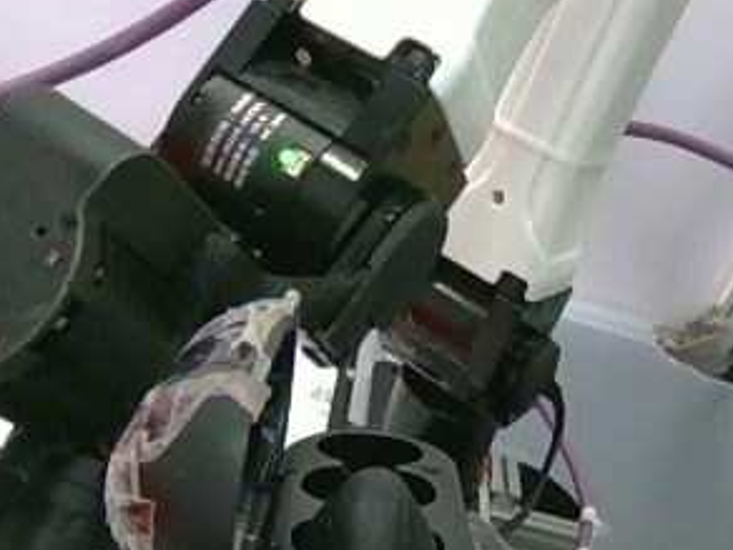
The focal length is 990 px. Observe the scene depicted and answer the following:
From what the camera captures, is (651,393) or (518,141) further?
(651,393)

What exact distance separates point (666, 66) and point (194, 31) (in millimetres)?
337

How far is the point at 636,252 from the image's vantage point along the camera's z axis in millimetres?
792

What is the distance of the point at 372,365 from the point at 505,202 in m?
0.194

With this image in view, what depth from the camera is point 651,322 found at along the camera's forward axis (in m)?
0.815

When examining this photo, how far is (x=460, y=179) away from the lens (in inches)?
12.36

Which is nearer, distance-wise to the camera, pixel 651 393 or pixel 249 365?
pixel 249 365

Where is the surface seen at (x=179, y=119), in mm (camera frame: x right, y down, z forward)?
(-53, -43, 287)

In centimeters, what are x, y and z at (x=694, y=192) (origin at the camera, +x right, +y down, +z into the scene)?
(25.1, -6.2, 76.6)

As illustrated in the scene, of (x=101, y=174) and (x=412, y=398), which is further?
(x=412, y=398)

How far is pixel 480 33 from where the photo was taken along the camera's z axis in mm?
290

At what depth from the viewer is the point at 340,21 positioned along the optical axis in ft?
0.956

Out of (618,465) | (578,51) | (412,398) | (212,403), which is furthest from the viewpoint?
(618,465)

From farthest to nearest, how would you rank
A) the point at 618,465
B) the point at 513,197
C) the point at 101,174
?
the point at 618,465 → the point at 513,197 → the point at 101,174

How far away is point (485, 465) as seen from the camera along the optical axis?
577mm

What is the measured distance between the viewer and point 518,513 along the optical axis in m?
0.541

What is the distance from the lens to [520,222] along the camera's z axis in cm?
44.6

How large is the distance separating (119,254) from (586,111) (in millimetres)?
261

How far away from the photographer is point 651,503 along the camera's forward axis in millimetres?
601

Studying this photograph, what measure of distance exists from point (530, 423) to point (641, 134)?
225 millimetres

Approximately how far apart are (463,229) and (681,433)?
0.317m

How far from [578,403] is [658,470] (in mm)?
75

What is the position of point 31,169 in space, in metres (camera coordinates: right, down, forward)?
(-0.070, -0.022, 0.212)
